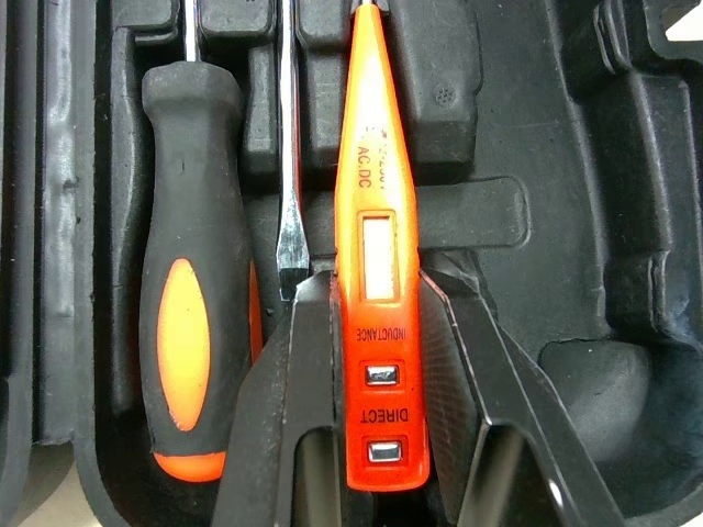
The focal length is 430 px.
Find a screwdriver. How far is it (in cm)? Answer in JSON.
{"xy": [199, 313], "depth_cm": 9.1}
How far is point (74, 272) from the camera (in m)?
0.090
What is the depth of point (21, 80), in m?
0.093
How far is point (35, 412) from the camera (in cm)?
8.6
